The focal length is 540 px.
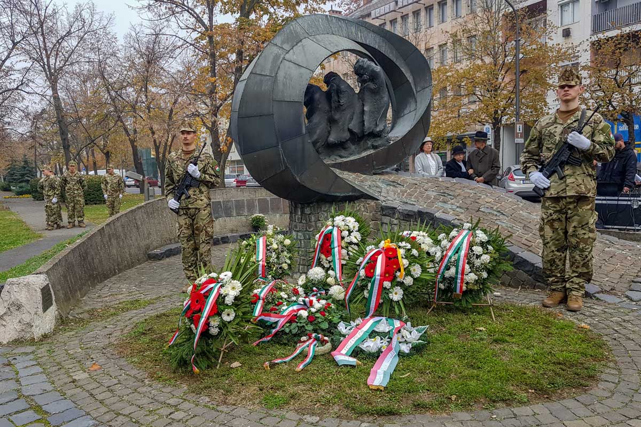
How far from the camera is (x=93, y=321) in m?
6.19

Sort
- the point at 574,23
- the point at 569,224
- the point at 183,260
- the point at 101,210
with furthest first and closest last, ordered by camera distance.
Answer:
the point at 574,23
the point at 101,210
the point at 183,260
the point at 569,224

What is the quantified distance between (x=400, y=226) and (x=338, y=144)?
7.57 feet

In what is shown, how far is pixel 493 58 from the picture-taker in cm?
2428

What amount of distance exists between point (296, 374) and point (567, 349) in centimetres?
221

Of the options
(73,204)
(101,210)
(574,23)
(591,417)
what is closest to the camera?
(591,417)

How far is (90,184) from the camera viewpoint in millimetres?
26922

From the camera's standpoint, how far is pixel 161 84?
24.1 metres

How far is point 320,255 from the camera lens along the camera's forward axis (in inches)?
228

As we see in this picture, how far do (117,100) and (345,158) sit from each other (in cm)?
2104

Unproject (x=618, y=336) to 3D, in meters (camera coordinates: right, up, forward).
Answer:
(2.66, -1.10, 4.80)

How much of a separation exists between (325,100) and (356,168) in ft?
4.14

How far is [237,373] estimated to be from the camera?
4180mm

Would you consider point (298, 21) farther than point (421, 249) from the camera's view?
Yes

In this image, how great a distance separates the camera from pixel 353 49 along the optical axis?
8711 mm

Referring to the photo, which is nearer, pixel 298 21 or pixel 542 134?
pixel 542 134

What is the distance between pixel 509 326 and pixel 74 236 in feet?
35.6

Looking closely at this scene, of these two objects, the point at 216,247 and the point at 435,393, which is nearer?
the point at 435,393

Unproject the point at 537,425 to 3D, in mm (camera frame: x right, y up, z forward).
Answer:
(1320, -1290, 3275)

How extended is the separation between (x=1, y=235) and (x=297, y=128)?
435 inches

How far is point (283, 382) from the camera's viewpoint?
13.0 ft

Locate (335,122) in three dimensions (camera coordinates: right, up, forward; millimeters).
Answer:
(259, 1550, 9148)

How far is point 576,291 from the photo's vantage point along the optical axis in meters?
5.63
